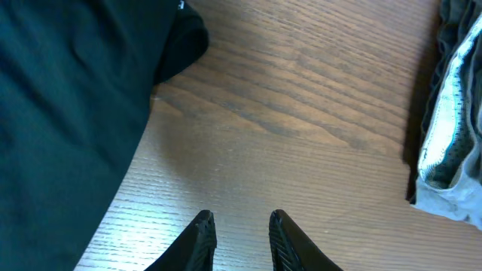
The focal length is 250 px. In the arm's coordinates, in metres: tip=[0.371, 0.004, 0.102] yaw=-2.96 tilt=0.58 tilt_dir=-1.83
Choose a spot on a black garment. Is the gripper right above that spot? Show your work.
Black garment: pixel (87, 53)
Going straight down, the gripper lands at: (205, 184)
Gap right in the picture: about -0.083 m
Gap up in the picture: about 0.091 m
Picture right, in the arm's axes = (cos(yaw), sin(yaw)) = (cos(-2.96), sin(-2.96)) = (-0.984, -0.181)
Picture up, in the arm's axes = (-sin(yaw), cos(yaw)) = (0.181, -0.984)
Move = gap right * picture right + gap up * picture up = -0.083 * (-0.984, -0.181) + 0.091 * (0.181, -0.984) = (0.098, -0.075) m
New position = tip + move = (0.371, 0.004) + (0.098, -0.075) = (0.469, -0.071) m
Length of the move = sqrt(0.098^2 + (-0.075)^2) = 0.123 m
Lined up (within 0.02 m)? 0.123 >= 0.02, so no
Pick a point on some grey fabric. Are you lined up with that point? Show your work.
Grey fabric: pixel (449, 187)
Going straight down, the gripper lands at: (205, 184)
Gap right in the picture: about 0.222 m
Gap up in the picture: about -0.005 m
Picture right, in the arm's axes = (cos(yaw), sin(yaw)) = (cos(-2.96), sin(-2.96)) = (-0.984, -0.181)
Picture up, in the arm's axes = (-sin(yaw), cos(yaw)) = (0.181, -0.984)
Move = gap right * picture right + gap up * picture up = 0.222 * (-0.984, -0.181) + (-0.005) * (0.181, -0.984) = (-0.219, -0.035) m
New position = tip + move = (0.371, 0.004) + (-0.219, -0.035) = (0.152, -0.031) m
Length of the move = sqrt((-0.219)^2 + (-0.035)^2) = 0.222 m
Lined up (within 0.02 m)? 0.222 >= 0.02, so no
